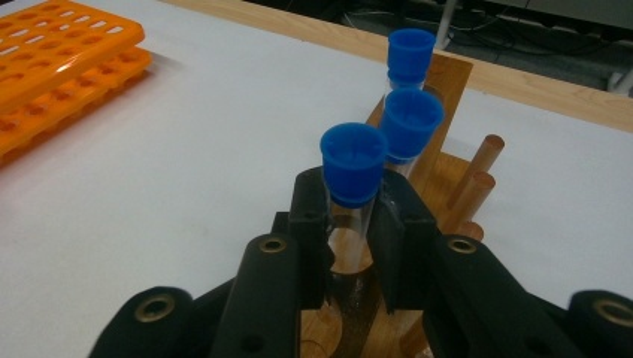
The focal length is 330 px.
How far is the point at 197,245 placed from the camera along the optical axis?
0.200 meters

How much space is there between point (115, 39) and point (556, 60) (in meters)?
1.833

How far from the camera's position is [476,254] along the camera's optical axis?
0.068m

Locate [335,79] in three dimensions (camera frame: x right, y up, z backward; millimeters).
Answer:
(20, 98, -316)

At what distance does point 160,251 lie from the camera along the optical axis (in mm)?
198

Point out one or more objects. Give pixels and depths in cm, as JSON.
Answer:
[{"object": "wooden rack", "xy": [448, 194], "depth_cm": 20.5}, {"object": "blue-capped tube", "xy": [351, 179], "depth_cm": 7.4}]

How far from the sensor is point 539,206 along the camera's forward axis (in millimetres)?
220

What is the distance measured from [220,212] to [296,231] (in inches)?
5.98

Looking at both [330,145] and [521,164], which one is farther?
[521,164]

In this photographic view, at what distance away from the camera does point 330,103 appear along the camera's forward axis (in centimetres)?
29.1

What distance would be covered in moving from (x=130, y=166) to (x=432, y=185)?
8.57 inches

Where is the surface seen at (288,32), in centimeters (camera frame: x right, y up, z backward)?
(-3.4, 19.3, -42.1)

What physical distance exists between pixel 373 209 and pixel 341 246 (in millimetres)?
14

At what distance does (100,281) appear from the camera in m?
0.185

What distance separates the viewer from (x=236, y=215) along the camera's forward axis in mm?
214

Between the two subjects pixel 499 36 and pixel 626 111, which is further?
pixel 499 36

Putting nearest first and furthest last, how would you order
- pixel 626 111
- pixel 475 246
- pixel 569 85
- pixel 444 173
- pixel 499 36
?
pixel 475 246
pixel 444 173
pixel 626 111
pixel 569 85
pixel 499 36

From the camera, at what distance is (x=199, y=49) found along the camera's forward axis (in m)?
0.352
